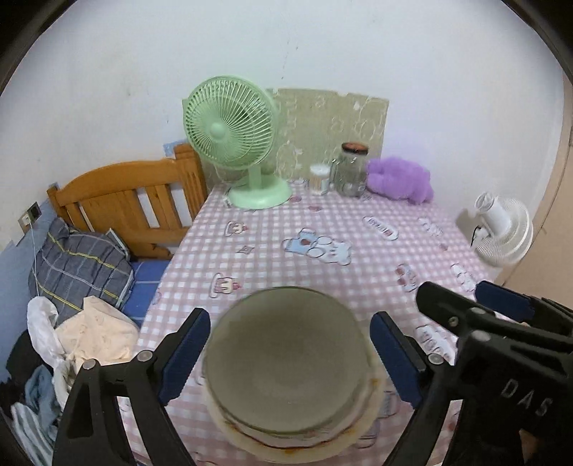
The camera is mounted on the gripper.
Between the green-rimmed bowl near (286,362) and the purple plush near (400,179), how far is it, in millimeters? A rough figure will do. 583mm.
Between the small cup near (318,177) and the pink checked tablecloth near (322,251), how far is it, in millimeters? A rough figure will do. 228mm.
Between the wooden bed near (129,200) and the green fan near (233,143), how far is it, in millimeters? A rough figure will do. 582mm.
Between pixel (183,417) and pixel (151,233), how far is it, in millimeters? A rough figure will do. 781mm.
